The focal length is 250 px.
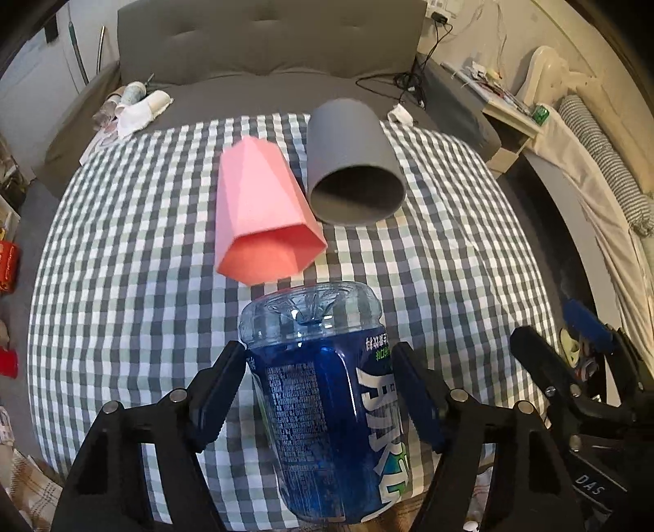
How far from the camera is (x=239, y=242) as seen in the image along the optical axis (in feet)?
0.413

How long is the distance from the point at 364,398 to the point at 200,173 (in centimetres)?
22.8

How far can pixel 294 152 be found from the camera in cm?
22.8

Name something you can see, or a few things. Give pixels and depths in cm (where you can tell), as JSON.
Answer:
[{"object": "clear blue cup", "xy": [322, 393]}, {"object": "pink faceted cup", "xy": [261, 221], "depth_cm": 12.5}, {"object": "grey cup", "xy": [348, 160], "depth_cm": 14.3}]

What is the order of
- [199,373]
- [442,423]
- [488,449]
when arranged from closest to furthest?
1. [442,423]
2. [199,373]
3. [488,449]

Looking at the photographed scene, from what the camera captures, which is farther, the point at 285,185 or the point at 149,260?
the point at 149,260

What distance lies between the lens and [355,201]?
208 mm

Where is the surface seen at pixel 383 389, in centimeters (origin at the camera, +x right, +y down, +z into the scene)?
(2.7, 4.4, 9.4)

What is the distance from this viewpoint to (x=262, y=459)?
12.9cm

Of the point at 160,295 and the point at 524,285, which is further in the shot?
the point at 524,285

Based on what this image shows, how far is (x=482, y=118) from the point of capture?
1.753 feet

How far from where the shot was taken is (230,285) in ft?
0.560

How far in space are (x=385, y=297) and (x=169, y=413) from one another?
0.521ft

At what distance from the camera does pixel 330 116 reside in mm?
169

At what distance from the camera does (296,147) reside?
0.758 feet

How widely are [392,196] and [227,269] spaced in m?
0.132

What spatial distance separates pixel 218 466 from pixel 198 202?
20.5cm

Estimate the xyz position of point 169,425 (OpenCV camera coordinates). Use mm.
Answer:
(-45, 44, 58)
